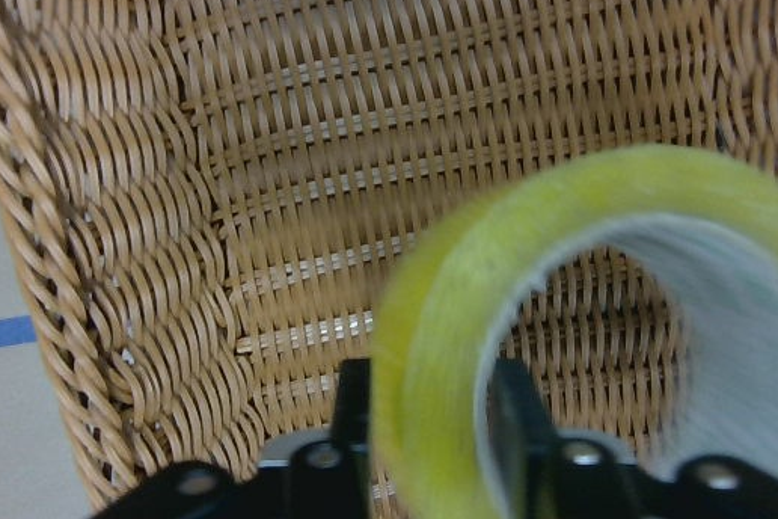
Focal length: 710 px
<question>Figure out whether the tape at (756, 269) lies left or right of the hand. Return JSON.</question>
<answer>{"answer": "right"}</answer>
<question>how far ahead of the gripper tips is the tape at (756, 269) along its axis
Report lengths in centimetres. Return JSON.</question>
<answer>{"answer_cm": 0.9}</answer>
